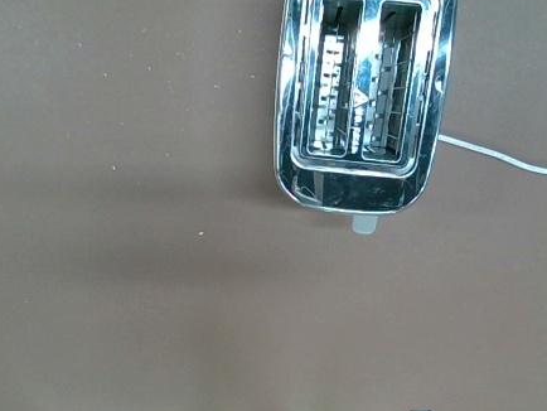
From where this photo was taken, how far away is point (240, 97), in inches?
Approx. 24.9 inches.
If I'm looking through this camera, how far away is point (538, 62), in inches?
Approx. 23.5 inches.
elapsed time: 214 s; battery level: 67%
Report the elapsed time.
The elapsed time is 214 s.
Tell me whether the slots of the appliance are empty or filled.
They look empty
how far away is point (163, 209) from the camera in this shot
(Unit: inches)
Approx. 26.4 inches.
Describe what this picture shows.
A shiny silver two-slot toaster with a pale cord sits on a plain brownish surface dotted with a few small crumbs, seen from above.
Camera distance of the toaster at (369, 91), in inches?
Approx. 18.5 inches.
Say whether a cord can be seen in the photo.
Yes, it can
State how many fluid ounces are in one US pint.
16 fluid ounces
